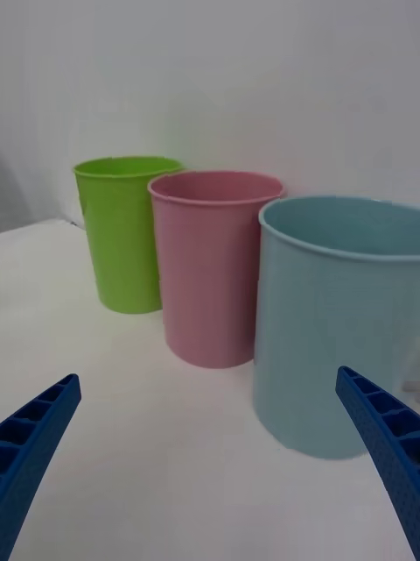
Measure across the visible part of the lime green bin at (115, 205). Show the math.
Actual size ≈ 26.7 cm
Opposite edges: (128, 157), (128, 312)
Size in pixels = 312 - 157 = 155 px
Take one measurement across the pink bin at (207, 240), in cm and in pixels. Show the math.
Actual size ≈ 26.8 cm
Opposite edges: (217, 171), (217, 367)
Size in pixels = 367 - 171 = 196 px
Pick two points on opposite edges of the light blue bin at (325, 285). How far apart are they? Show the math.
Actual size ≈ 26.6 cm
Opposite edges: (333, 458), (343, 197)
Size in pixels = sqrt((343 - 333)^2 + (458 - 197)^2) = 261 px
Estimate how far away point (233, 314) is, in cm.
41.4
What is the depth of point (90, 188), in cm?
47.2
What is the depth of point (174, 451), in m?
0.346
